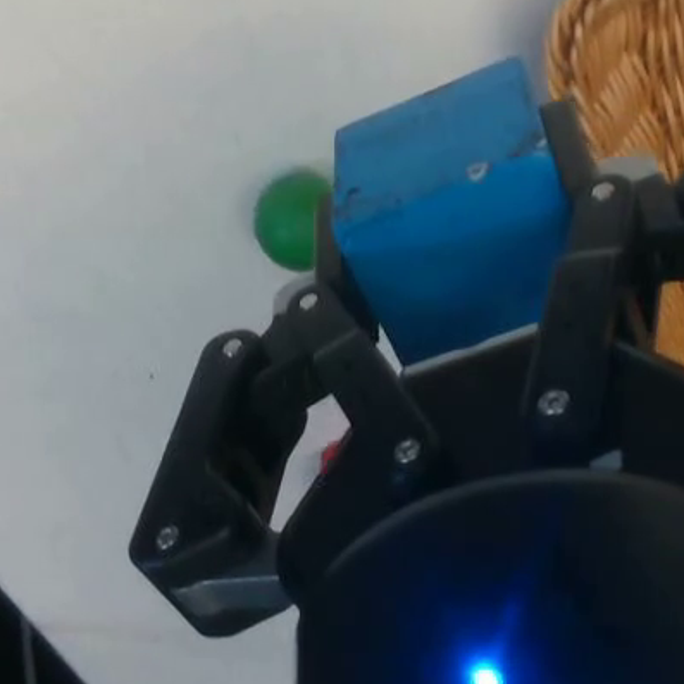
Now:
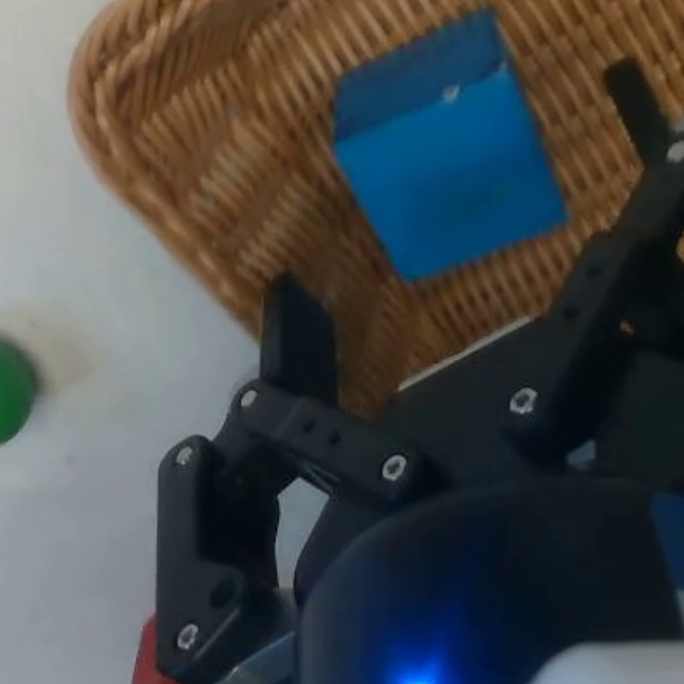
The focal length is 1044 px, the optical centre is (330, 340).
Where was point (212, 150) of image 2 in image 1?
[608, 72]
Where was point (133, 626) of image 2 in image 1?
[315, 445]
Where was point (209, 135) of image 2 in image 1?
[611, 59]
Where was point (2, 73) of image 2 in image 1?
out of view
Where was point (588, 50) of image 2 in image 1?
out of view
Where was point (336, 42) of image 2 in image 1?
out of view
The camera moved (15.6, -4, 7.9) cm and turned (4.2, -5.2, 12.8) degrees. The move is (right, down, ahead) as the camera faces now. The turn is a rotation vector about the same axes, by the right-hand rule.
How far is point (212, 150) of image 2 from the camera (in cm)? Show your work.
Same point in image 1: (608, 72)
Lens distortion: small
Corrected for the turn = (608, 72) rotated by (-4.2, 5.2, -12.8) degrees = (646, 80)
Parallax in x = 646 - 212 = 434 px
Pixels from centre = 646 - 330 = 316 px
Depth = (focal length × move right - pixels from centre × move ahead) / parallax = (1044 × 15.6 - 316 × 7.9) / 434 = (16286.4 - 2496.4) / 434 = 13790 / 434 = 31.8 cm
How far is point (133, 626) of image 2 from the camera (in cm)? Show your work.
Same point in image 1: (315, 445)
Lens distortion: small
Corrected for the turn = (315, 445) rotated by (-4.2, 5.2, -12.8) degrees = (442, 513)
Parallax in x = 442 - 133 = 309 px
Pixels from centre = 442 - 330 = 112 px
Depth = (focal length × move right - pixels from centre × move ahead) / parallax = (1044 × 15.6 - 112 × 7.9) / 309 = (16286.4 - 884.8) / 309 = 15401.6 / 309 = 49.8 cm
